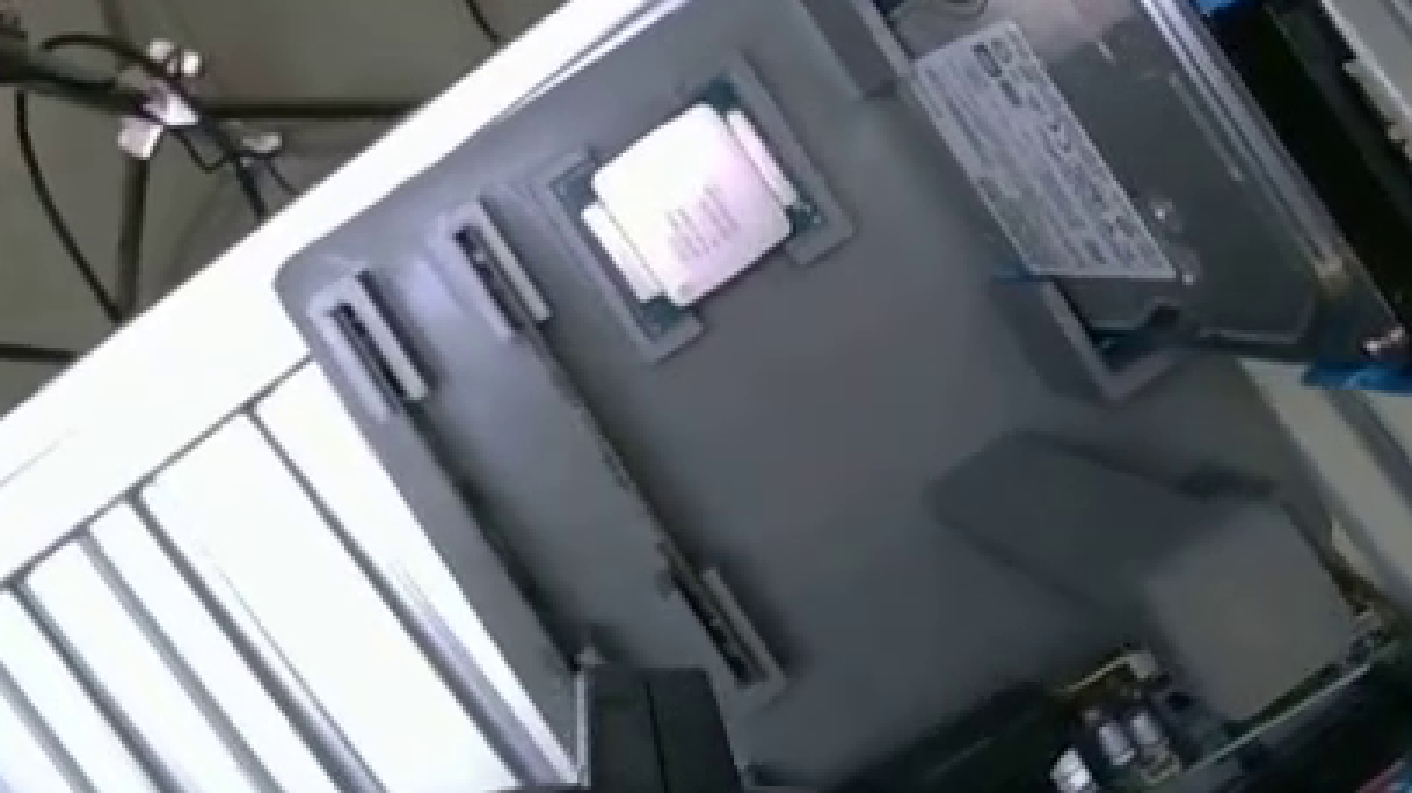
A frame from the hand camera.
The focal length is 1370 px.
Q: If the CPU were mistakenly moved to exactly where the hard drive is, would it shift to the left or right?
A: right
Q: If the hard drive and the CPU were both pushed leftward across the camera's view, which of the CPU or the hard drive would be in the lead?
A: the CPU
